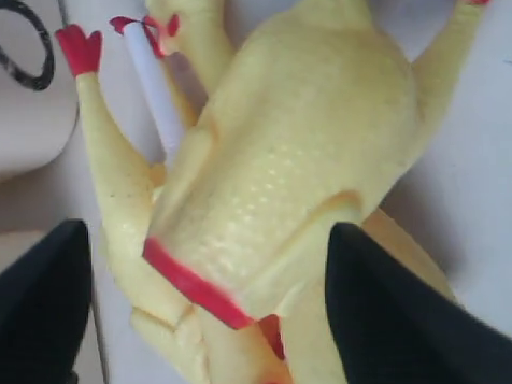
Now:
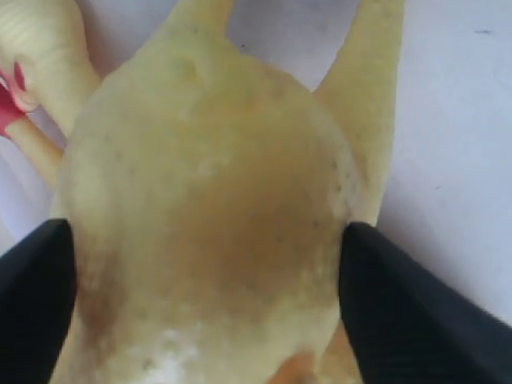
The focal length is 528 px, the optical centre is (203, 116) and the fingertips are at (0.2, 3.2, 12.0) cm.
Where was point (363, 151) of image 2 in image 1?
[425, 100]
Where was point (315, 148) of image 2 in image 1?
[397, 64]
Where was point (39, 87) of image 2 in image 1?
[187, 34]
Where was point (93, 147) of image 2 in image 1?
[264, 40]
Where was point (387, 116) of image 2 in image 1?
[447, 88]
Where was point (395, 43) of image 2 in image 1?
[463, 49]
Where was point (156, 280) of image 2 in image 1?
[287, 104]
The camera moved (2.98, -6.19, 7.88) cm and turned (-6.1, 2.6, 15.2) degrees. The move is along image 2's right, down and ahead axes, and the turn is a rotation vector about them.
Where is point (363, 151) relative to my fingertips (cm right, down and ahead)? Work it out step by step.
Same point in image 1: (425, 100)
Lens distortion: small
Without the rotation = (425, 100) rotated by (6.1, -2.6, -15.2) degrees = (381, -10)
Disparity in y = -10 - 151 = -161 px
Pixels from centre = -10 - 116 = -126 px
Depth = (focal length * move down - pixels from centre * move ahead) / disparity = (528 * (-6.19) - (-126) * 7.88) / (-161) = (-3268.32 - (-992.88)) / (-161) = -2275.44 / (-161) = 14.1 cm
Right of the camera = (x - centre x) * depth / focal length = (363 - 203) * 14.1 / 528 = 4.3 cm
Down from the camera = (y - centre y) * depth / focal length = (151 - 116) * 14.1 / 528 = 0.9 cm
From the fingertips = (right, down, depth) - fingertips = (4.3, 0.9, 14.1) - (0.2, 3.2, 12.0) = (4.1, -2.3, 2.1) cm
Is that point where the fingertips would close? no
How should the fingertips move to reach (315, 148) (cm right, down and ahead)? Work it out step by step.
Same point in image 1: (397, 64)
Lens distortion: small
Without the rotation = (397, 64) rotated by (6.1, -2.6, -15.2) degrees = (346, -38)
Disparity in y = -38 - 148 = -186 px
Pixels from centre = -38 - 116 = -154 px
Depth = (focal length * move down - pixels from centre * move ahead) / disparity = (528 * (-6.19) - (-154) * 7.88) / (-186) = (-3268.32 - (-1213.52)) / (-186) = -2054.8 / (-186) = 11.0 cm
Right of the camera = (x - centre x) * depth / focal length = (315 - 203) * 11.0 / 528 = 2.3 cm
Down from the camera = (y - centre y) * depth / focal length = (148 - 116) * 11.0 / 528 = 0.7 cm
From the fingertips = (right, down, depth) - fingertips = (2.3, 0.7, 11.0) - (0.2, 3.2, 12.0) = (2.1, -2.5, -1.0) cm
Is that point where the fingertips would close? no
